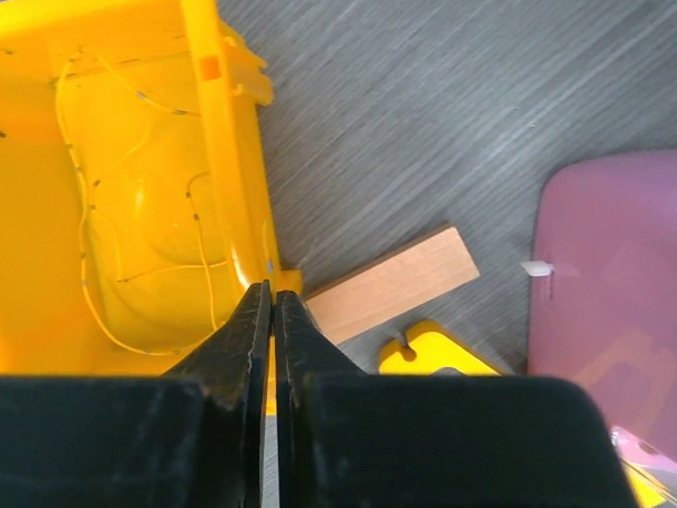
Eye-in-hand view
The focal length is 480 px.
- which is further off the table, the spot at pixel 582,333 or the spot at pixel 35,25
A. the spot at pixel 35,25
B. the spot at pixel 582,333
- A. the spot at pixel 35,25
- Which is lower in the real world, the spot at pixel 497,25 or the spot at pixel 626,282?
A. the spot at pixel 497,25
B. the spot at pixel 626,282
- A. the spot at pixel 497,25
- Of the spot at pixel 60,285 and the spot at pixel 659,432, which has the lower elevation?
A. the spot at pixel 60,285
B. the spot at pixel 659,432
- A. the spot at pixel 60,285
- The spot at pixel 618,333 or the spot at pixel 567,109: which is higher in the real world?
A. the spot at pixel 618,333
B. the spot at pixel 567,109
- A. the spot at pixel 618,333
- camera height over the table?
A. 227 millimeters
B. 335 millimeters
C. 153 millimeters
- A. 227 millimeters
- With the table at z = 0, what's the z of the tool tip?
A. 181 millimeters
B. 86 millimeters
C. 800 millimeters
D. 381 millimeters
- B. 86 millimeters
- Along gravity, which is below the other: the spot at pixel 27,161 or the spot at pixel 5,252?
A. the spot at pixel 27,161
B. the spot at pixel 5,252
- A. the spot at pixel 27,161
